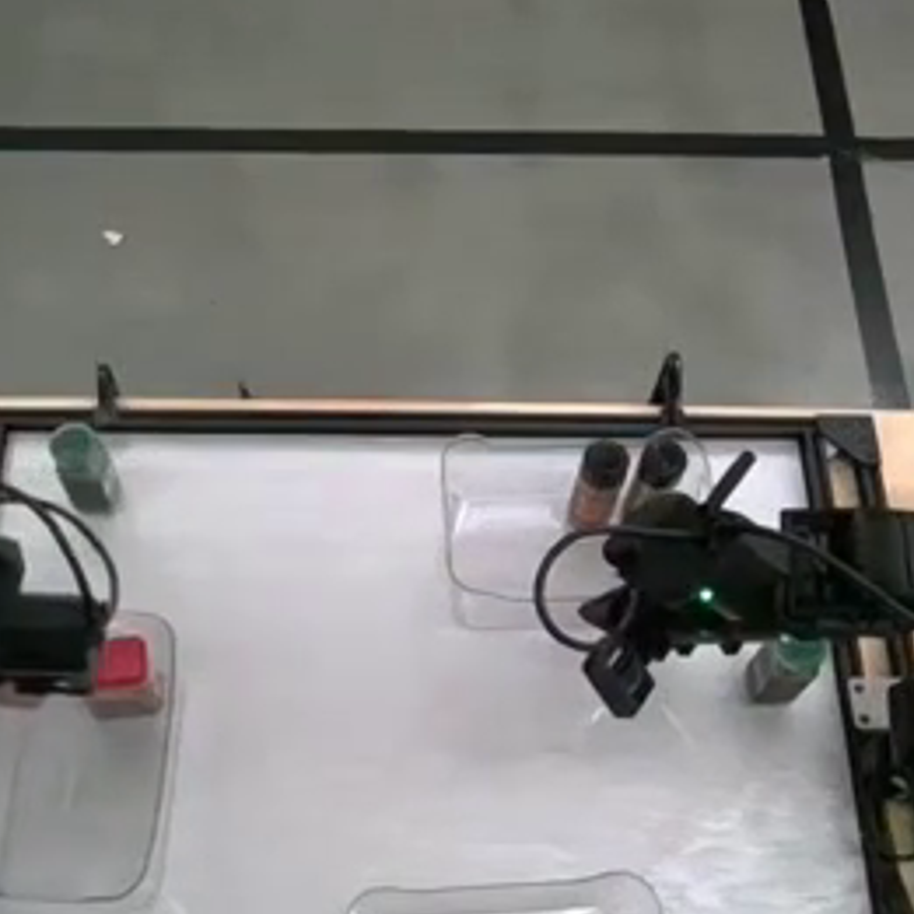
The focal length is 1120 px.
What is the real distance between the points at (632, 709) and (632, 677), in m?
0.023
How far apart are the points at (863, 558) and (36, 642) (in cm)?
53.1
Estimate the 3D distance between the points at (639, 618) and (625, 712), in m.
0.071
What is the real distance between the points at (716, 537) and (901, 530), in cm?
11.4
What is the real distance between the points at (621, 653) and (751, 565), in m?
0.124
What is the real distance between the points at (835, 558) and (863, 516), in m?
0.030
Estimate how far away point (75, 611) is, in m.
0.743
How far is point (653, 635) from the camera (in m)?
0.809
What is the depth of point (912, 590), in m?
0.667
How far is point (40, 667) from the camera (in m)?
0.754
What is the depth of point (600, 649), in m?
0.782
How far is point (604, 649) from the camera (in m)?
0.781
